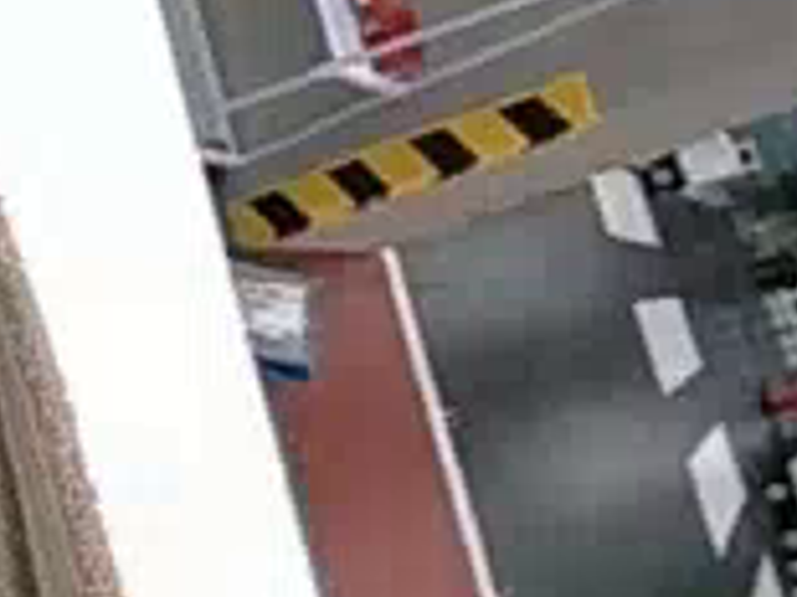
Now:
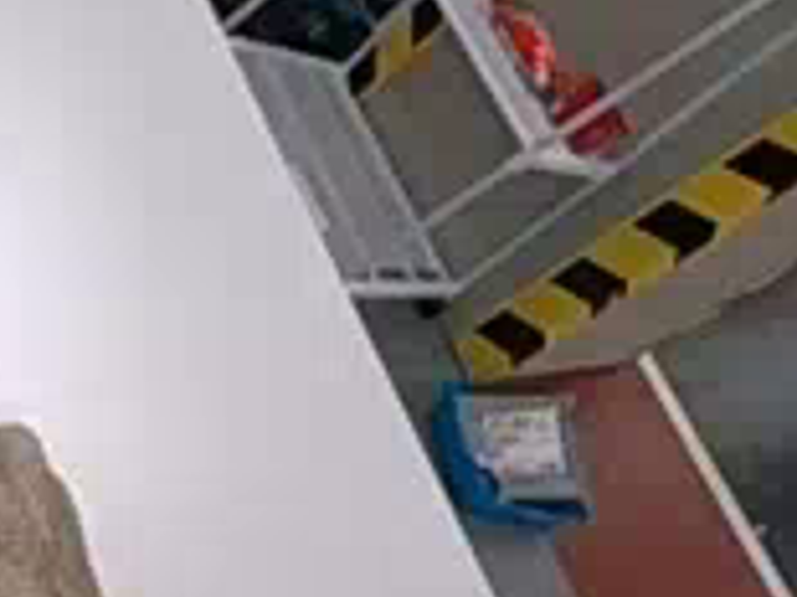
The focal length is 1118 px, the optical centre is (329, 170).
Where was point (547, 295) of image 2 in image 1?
[318, 185]
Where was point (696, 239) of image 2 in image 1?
[457, 166]
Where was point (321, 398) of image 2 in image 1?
[198, 333]
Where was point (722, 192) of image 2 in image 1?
[488, 134]
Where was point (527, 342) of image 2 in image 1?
[291, 221]
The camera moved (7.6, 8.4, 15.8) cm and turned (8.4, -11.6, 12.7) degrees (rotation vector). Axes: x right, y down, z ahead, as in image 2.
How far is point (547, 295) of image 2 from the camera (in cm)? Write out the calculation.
Match in image 1: (318, 185)
Lens distortion: small
Without the rotation = (318, 185) rotated by (-8.4, 11.6, -12.7) degrees = (569, 328)
Disparity in y = 328 - 295 = 33 px
Pixels from centre = 328 - 170 = 158 px
Depth = (focal length · move down - pixels from centre · move ahead) / disparity = (1118 · 8.4 - 158 · 15.8) / 33 = (9391.2 - 2496.4) / 33 = 6894.8 / 33 = 208.9 cm
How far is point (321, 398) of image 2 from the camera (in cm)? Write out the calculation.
Match in image 1: (198, 333)
Lens distortion: small
Without the rotation = (198, 333) rotated by (-8.4, 11.6, -12.7) degrees = (482, 505)
Disparity in x = 482 - 321 = 161 px
Pixels from centre = 482 - 329 = 153 px
Depth = (focal length · move right - pixels from centre · move ahead) / disparity = (1118 · 7.6 - 153 · 15.8) / 161 = (8496.8 - 2417.4) / 161 = 6079.4 / 161 = 37.8 cm
